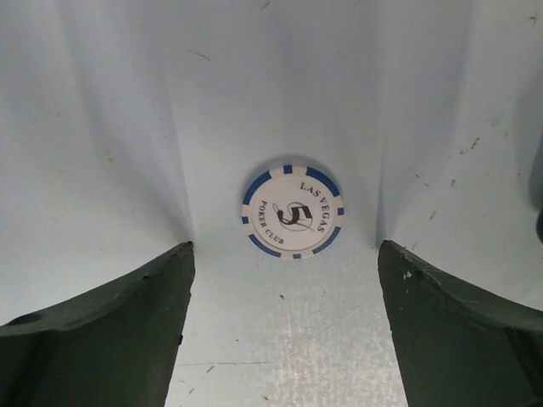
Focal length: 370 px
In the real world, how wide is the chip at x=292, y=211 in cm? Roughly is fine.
Just about 4 cm.

